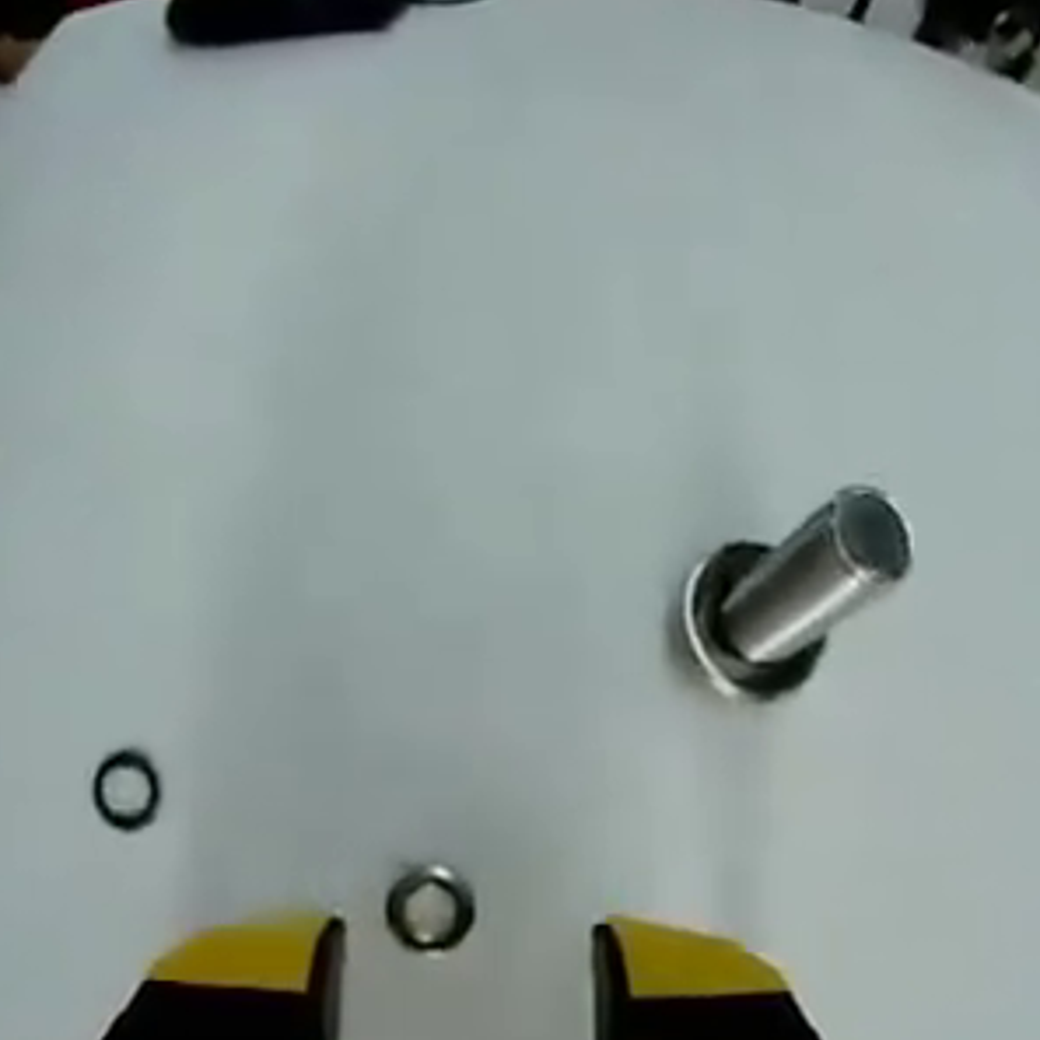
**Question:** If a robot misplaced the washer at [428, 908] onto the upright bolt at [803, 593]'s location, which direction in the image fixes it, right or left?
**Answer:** left

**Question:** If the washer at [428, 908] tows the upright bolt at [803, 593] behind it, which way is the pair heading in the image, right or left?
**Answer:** left

